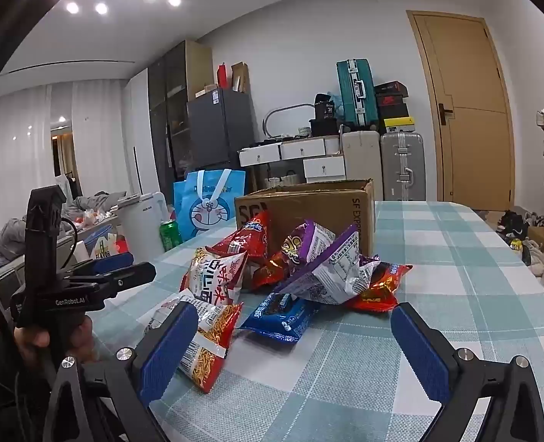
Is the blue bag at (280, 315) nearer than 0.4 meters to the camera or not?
yes
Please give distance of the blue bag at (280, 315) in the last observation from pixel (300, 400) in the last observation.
0.09 meters
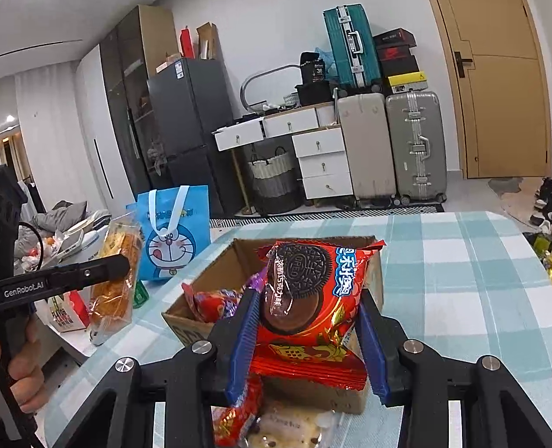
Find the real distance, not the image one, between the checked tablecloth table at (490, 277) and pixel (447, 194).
1.85 meters
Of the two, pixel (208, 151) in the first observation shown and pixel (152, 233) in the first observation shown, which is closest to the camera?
pixel (152, 233) in the first observation shown
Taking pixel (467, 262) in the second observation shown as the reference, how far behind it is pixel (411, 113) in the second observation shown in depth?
1.17 meters
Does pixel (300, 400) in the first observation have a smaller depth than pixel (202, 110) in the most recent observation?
yes
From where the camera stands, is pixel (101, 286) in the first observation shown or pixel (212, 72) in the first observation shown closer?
pixel (101, 286) in the first observation shown
